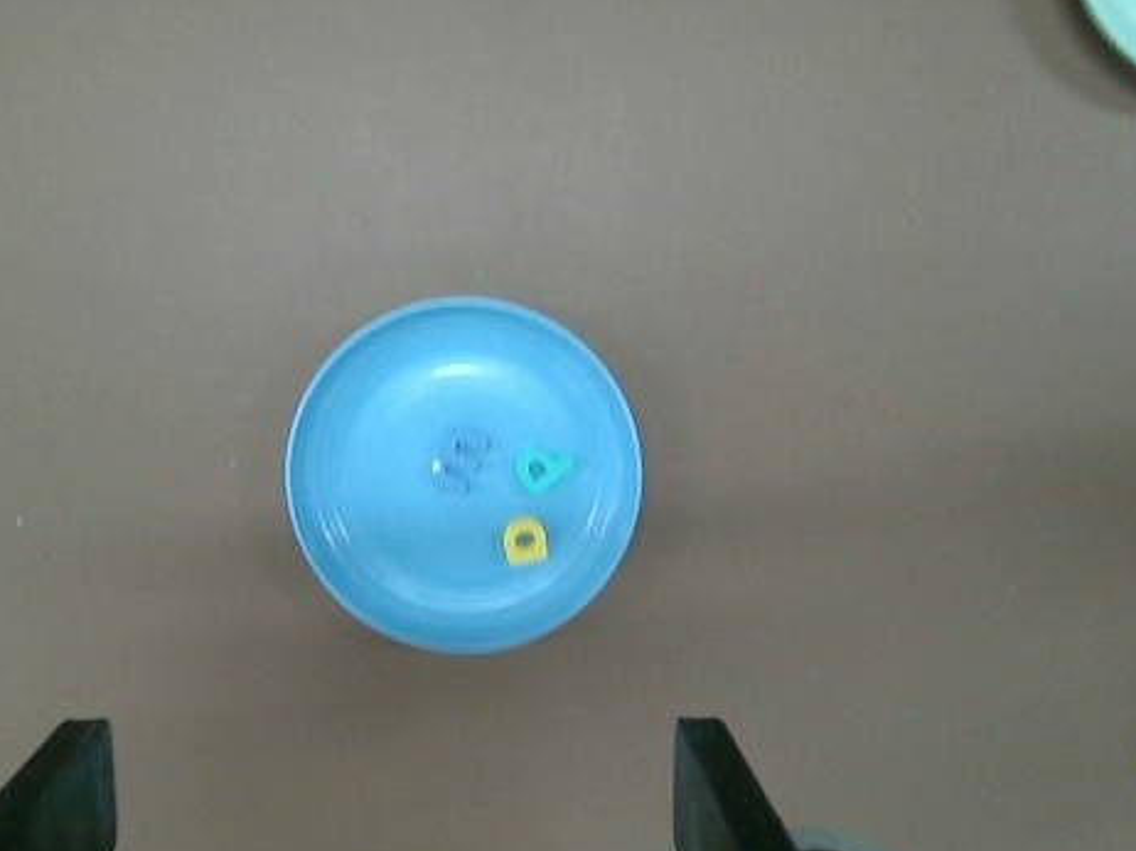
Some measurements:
In reality, the blue plate at 463,419 is 195 mm wide.
